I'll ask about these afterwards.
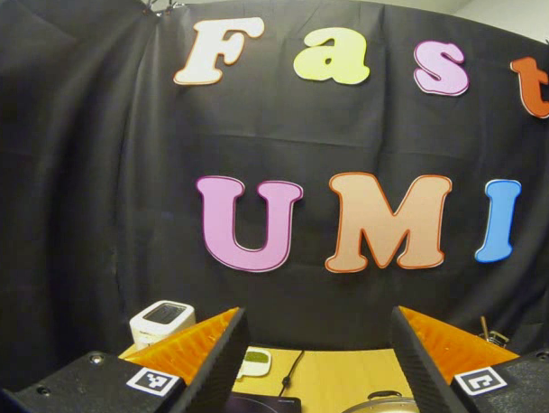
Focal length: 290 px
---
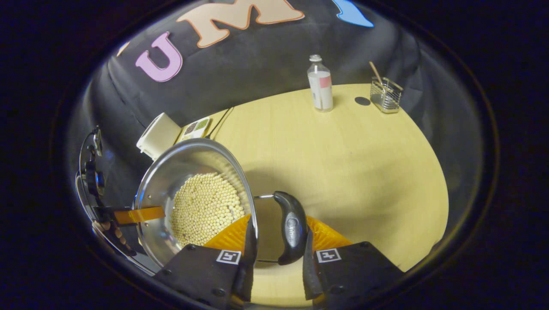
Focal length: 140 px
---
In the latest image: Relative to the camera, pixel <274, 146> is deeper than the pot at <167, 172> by 6 inches.
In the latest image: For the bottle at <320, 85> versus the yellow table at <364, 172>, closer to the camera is the yellow table.
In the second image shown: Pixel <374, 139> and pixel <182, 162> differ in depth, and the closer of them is pixel <182, 162>.
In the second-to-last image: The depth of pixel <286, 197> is 29 inches.
